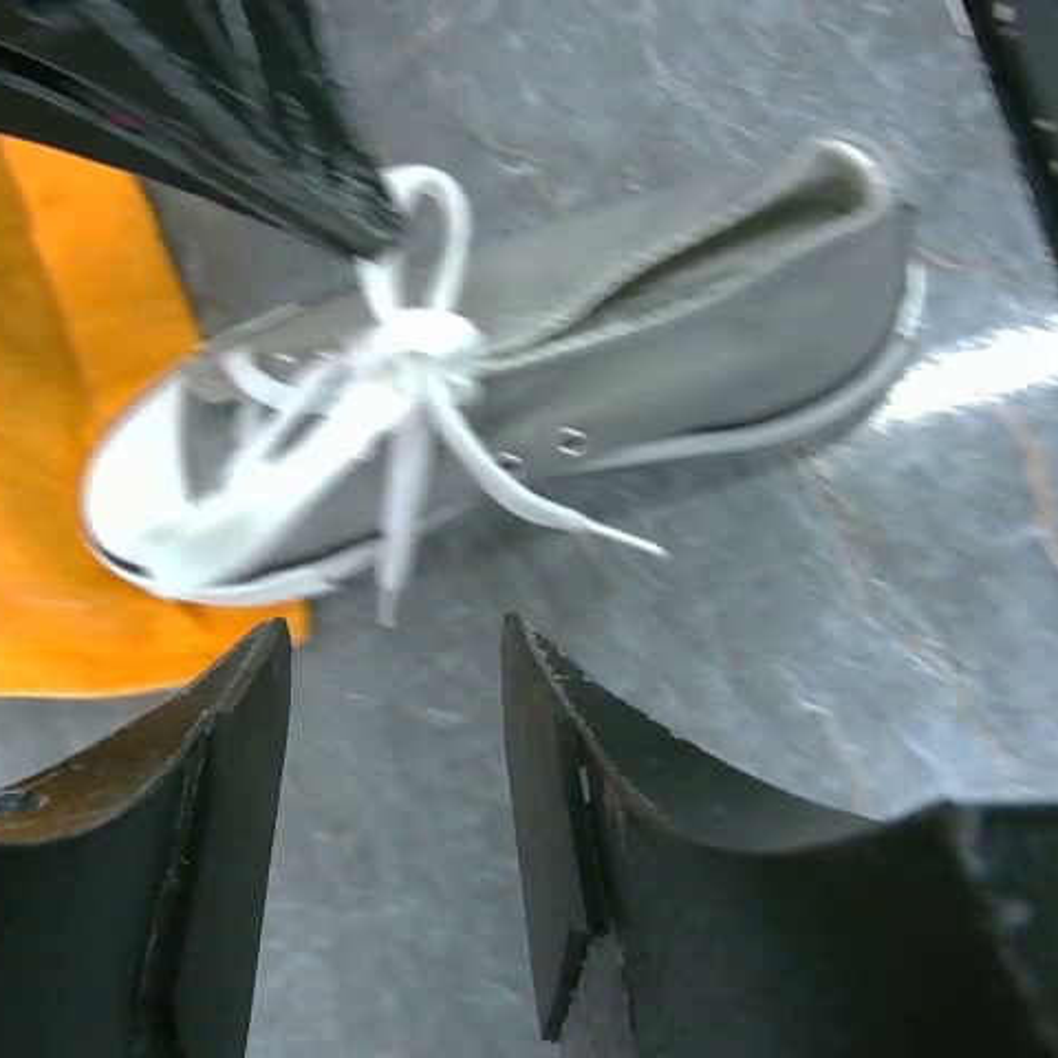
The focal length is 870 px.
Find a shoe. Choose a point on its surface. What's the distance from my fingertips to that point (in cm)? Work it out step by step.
Where the fingertips would meet: at (395, 640), depth ≈ 14.9 cm
Shoe: at (732, 314), depth ≈ 18.1 cm
Forward = object depth − fingertip depth = 18.1 − 14.9 = 3.2 cm
Right of the fingertips ≈ 7.0 cm
Down from the fingertips ≈ -6.4 cm
Distance = √(forward² + right² + down²) = √(3.2² + 7.0² + (-6.4)²) = 10.0 cm
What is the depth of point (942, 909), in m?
0.034
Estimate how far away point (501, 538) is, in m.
0.260
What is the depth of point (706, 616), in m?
0.230
